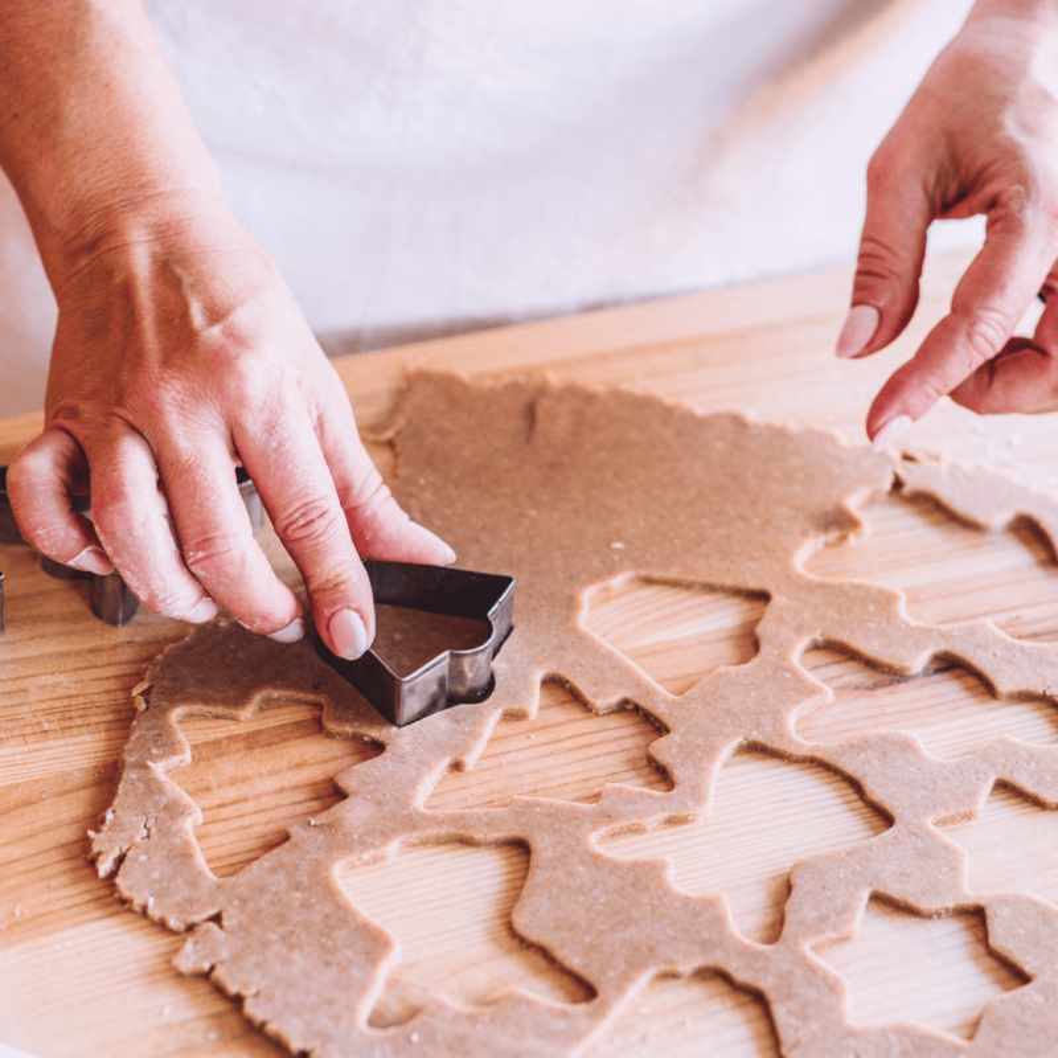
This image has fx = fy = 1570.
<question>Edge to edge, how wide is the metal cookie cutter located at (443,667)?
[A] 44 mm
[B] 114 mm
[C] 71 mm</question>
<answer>[A] 44 mm</answer>
